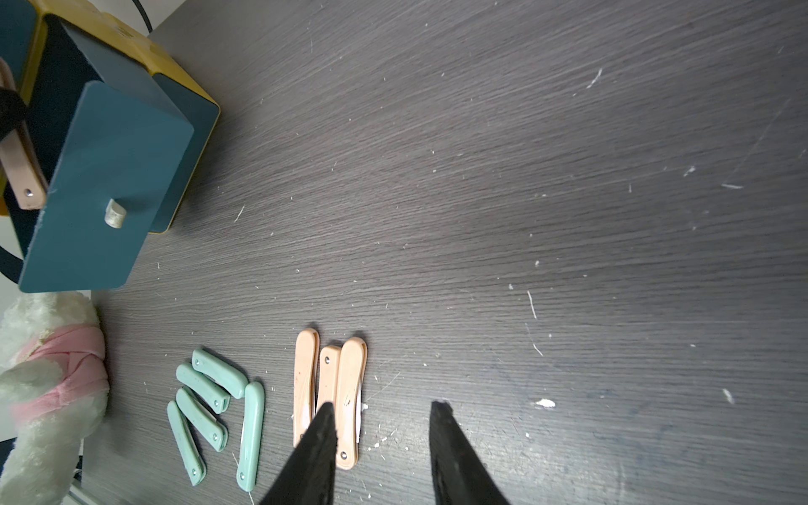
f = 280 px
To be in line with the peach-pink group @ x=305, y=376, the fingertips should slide 8 cm to the left.
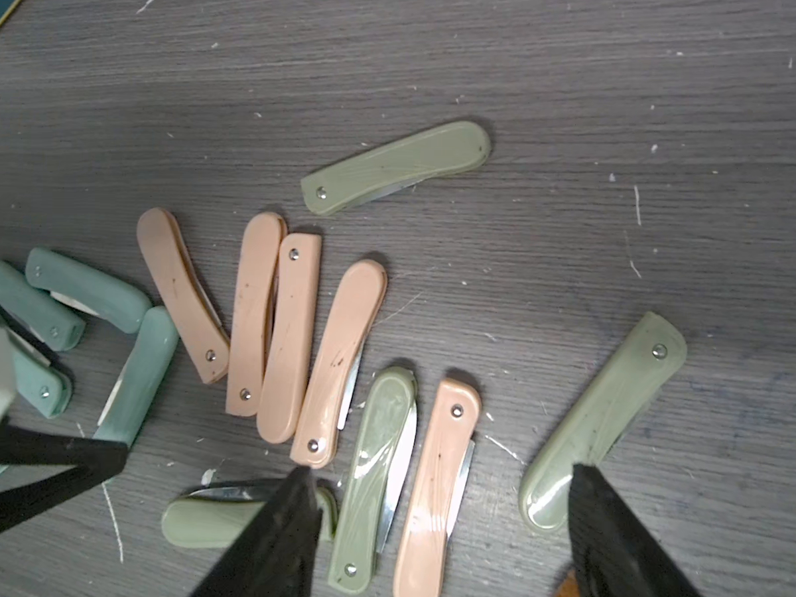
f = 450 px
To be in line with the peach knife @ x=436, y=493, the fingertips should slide 1 cm to the left.
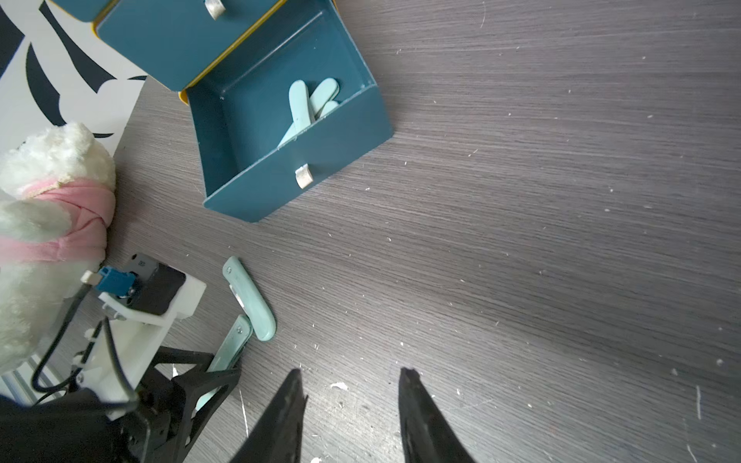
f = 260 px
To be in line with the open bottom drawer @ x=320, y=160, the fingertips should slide 4 cm to the left.
